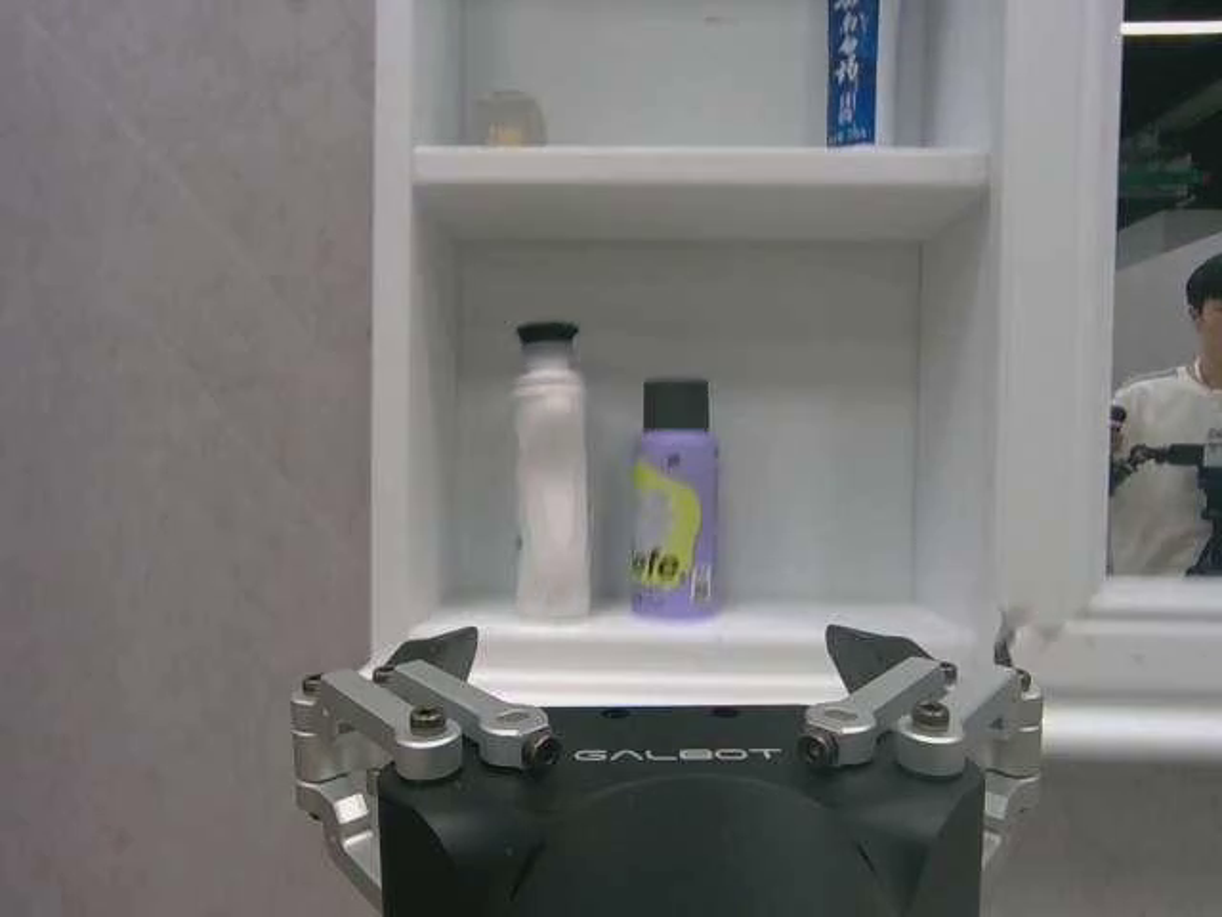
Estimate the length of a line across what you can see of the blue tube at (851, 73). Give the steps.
Actual size ≈ 2.5 cm
Edge pixels: (829, 73), (877, 73)
Size in pixels = 877 - 829 = 48 px
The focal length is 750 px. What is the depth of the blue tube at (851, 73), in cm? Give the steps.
Distance = focal length × actual size / size in pixels = 750 × 2.5 / 48 = 39.1 cm
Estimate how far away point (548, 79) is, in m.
0.42
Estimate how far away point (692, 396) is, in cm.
37.3
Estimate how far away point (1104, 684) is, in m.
0.32
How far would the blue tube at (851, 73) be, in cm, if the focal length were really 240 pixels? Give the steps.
Distance = focal length × actual size / size in pixels = 240 × 2.5 / 48 = 12.5 cm
